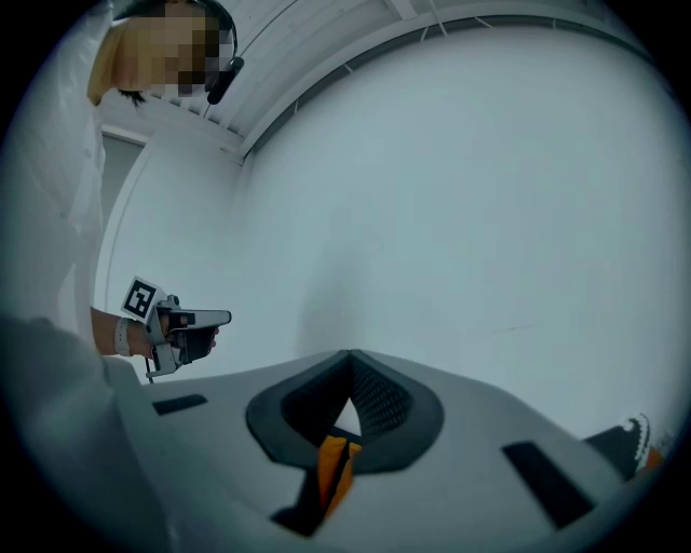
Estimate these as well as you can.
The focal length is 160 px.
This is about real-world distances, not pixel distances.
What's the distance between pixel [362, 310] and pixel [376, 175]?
Around 45.3 centimetres

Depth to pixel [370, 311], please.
Around 46.6 centimetres

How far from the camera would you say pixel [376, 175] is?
Around 51.0 centimetres

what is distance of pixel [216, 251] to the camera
Around 115.1 centimetres

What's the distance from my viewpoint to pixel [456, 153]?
Around 36.3 centimetres

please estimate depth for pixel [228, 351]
Around 100.6 centimetres

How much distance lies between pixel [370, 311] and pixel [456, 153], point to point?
Around 53.3 centimetres

